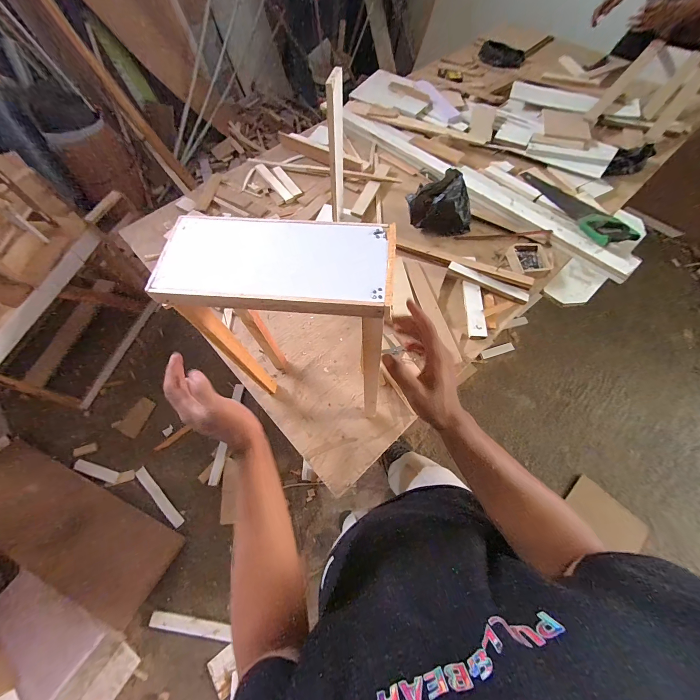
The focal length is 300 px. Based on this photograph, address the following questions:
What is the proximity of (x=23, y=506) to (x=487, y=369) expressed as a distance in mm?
2132

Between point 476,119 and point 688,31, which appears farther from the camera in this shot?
point 688,31

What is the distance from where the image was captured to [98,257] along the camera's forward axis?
5.325 feet

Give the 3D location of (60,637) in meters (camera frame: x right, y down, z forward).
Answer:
(-1.037, 1.029, 1.068)

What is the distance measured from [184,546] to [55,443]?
0.829 metres

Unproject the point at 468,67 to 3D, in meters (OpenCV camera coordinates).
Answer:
(0.635, -1.516, 1.601)

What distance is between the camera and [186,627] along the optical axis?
1.179 metres

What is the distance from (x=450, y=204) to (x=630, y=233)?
554 mm

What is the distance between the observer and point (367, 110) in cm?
132.0

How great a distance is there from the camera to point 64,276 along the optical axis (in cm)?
139.5

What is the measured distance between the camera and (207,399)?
364 millimetres

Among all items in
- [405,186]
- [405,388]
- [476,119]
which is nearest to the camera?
[405,388]

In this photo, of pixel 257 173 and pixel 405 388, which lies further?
pixel 257 173

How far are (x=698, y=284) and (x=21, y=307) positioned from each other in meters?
3.410

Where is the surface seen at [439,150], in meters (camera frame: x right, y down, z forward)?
(0.357, -0.796, 1.186)

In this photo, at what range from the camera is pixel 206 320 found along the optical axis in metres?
0.458

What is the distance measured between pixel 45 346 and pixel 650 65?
10.310 feet

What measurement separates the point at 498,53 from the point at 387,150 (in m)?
0.968

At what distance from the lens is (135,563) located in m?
1.216

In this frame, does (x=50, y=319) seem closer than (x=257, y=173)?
No

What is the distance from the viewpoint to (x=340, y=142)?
83.5 cm

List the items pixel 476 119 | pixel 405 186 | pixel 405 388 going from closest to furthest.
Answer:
pixel 405 388, pixel 405 186, pixel 476 119

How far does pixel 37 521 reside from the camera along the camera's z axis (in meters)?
1.171
